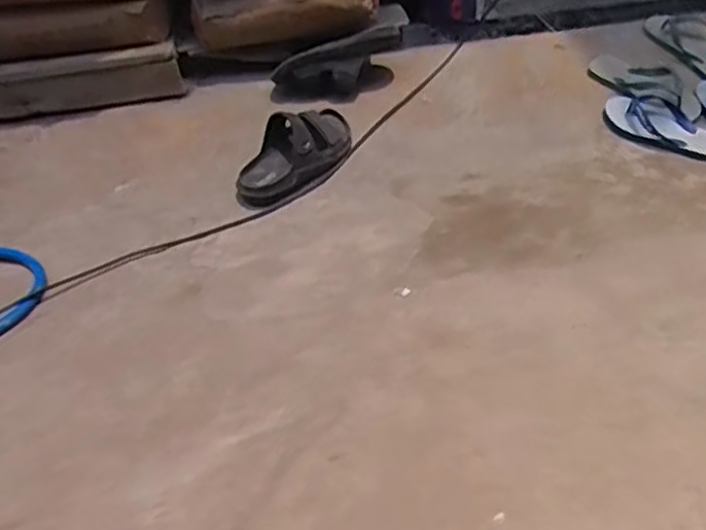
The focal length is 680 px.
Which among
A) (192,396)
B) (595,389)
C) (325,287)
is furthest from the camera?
(325,287)

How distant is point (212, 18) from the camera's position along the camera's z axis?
4.902ft

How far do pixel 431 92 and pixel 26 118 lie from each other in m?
0.90

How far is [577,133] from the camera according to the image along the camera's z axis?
1.41 metres

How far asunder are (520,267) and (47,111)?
1074 mm

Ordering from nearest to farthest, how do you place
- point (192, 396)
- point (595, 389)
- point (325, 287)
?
point (595, 389), point (192, 396), point (325, 287)

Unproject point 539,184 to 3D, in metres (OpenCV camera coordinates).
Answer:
(0.366, -0.157, 1.316)

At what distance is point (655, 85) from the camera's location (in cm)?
147.2

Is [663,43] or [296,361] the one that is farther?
[663,43]

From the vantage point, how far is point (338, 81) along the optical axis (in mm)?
1551

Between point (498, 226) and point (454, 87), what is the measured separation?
499mm

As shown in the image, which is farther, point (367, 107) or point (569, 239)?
point (367, 107)

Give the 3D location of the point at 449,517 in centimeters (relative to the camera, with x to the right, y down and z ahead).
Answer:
(10.8, 28.2, 73.2)

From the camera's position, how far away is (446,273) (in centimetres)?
111.6

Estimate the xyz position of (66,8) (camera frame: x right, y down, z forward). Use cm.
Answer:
(-62.7, -56.0, 159.4)

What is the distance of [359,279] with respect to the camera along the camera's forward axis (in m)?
1.12

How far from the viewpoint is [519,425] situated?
2.745 ft

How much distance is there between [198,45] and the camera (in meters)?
1.56

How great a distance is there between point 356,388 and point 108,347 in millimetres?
392

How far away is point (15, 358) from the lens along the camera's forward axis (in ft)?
3.46

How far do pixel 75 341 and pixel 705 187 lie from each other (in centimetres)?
114.0

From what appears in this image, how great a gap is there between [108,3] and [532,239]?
1.14 m

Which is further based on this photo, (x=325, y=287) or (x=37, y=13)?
(x=37, y=13)
